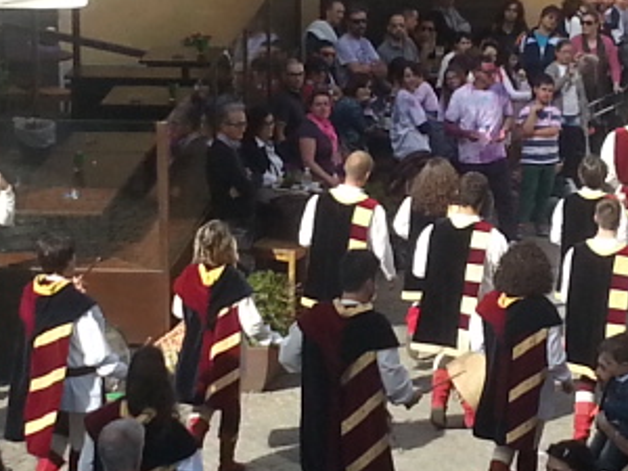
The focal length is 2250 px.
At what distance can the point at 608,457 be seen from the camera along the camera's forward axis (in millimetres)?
10052

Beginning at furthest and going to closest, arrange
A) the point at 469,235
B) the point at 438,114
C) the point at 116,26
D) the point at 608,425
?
the point at 116,26 > the point at 438,114 > the point at 469,235 > the point at 608,425

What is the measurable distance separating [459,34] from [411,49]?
4.79 ft

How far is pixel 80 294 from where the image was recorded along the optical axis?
10872mm

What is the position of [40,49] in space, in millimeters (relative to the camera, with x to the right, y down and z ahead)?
(-2245, -1533, 18581)

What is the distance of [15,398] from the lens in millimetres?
10980

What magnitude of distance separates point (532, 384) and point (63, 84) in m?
8.60

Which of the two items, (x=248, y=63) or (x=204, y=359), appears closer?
(x=204, y=359)

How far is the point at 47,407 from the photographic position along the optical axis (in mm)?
10880

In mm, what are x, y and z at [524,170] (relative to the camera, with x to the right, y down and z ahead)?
(1586, -489, 16913)

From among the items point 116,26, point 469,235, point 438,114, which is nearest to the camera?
point 469,235

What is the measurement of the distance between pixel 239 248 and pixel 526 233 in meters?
3.65

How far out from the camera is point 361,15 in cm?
1866

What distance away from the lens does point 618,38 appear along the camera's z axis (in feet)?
64.2

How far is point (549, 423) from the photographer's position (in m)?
12.8

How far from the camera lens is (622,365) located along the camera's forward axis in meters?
9.90

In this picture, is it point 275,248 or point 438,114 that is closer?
point 275,248

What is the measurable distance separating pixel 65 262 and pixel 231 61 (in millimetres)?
6014

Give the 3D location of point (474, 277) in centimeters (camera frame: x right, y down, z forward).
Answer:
(88, 23, 1239)

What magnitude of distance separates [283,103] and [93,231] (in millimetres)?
3088

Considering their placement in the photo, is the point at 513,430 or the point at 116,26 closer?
the point at 513,430

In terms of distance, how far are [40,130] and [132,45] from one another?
25.9 feet

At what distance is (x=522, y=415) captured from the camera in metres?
10.7
